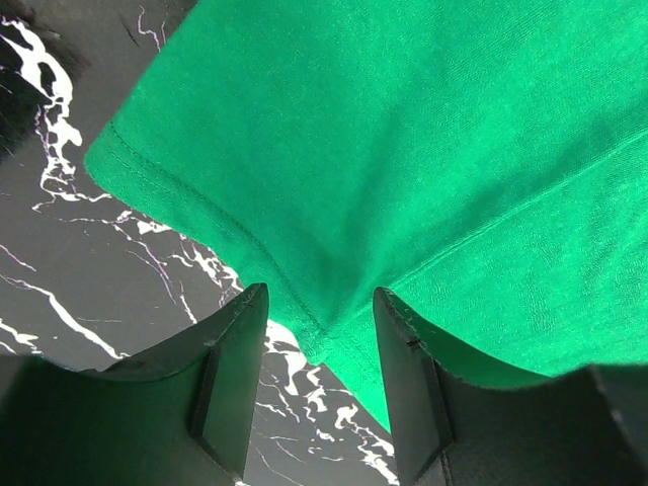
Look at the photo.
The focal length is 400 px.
**Question:** Give the pixel coordinates of the green t-shirt.
**Answer:** (405, 153)

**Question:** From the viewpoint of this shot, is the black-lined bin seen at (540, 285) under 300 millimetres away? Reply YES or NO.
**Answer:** I can't find the black-lined bin in this picture.

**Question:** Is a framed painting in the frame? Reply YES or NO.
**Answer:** NO

